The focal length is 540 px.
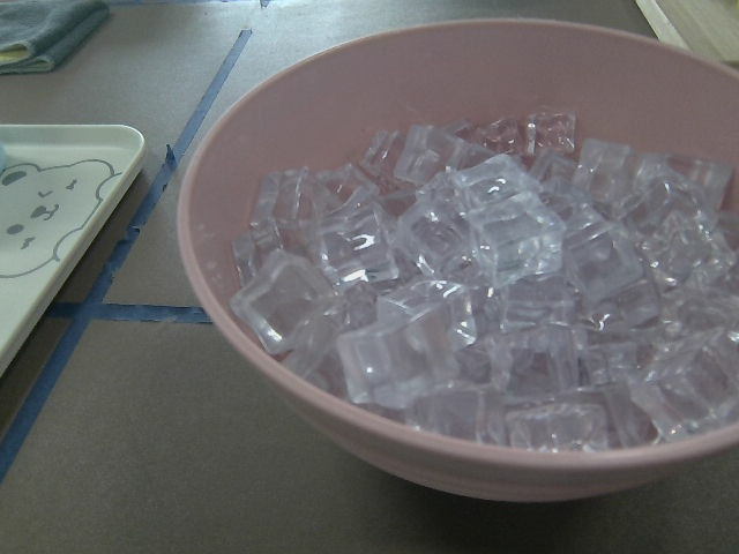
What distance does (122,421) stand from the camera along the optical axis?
8.77 inches

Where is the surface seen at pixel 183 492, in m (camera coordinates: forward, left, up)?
(0.201, 0.070, -0.079)

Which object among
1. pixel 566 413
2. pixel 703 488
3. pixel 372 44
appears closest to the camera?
pixel 566 413

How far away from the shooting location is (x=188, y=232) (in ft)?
0.501

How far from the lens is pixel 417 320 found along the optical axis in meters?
0.148

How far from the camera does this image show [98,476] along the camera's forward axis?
0.208 metres

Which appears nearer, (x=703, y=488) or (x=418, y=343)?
(x=418, y=343)

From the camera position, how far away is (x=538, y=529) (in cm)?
18.3

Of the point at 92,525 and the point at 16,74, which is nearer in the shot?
the point at 92,525

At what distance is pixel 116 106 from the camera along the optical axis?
405 millimetres

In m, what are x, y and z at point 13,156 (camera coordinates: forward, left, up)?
(0.364, 0.243, 0.084)

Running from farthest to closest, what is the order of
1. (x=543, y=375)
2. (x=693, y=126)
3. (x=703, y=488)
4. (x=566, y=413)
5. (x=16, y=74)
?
(x=16, y=74), (x=693, y=126), (x=703, y=488), (x=543, y=375), (x=566, y=413)

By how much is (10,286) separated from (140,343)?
0.089 metres

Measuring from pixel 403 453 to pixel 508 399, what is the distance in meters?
0.044

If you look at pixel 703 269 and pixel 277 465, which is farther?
pixel 277 465

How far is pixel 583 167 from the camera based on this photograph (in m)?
0.212

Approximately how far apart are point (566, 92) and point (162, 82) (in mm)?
325

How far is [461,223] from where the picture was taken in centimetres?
19.2

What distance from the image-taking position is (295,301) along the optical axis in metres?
0.166

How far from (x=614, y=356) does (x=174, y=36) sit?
0.476 meters

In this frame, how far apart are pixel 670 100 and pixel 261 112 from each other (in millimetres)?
162

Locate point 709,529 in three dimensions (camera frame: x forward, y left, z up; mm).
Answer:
(179, -114, -84)

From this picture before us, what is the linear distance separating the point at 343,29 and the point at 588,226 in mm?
365
